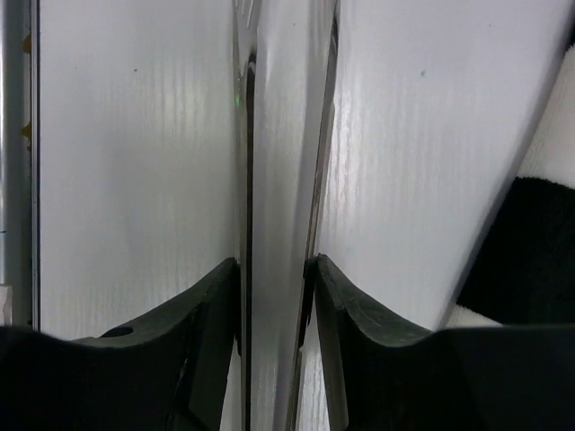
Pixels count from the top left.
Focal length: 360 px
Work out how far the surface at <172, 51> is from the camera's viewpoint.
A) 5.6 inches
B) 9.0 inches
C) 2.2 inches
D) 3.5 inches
A)
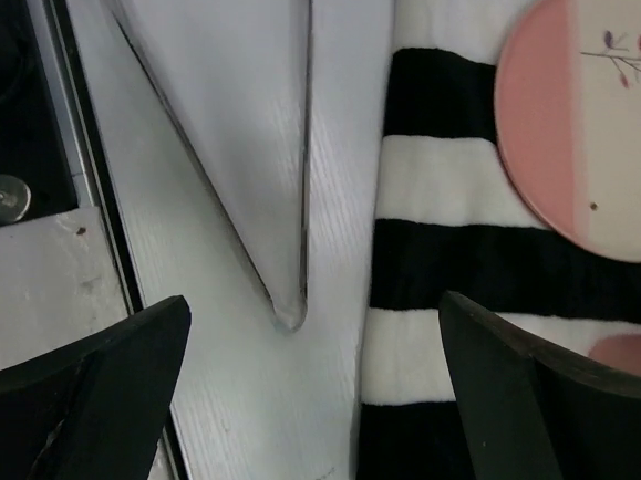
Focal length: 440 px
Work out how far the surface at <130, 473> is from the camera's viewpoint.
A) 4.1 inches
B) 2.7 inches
A)
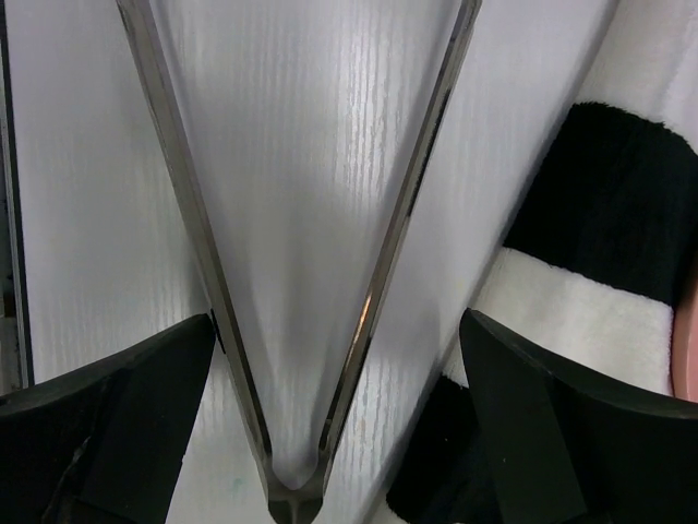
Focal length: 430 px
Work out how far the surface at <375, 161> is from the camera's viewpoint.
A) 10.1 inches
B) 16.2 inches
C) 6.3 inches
C)
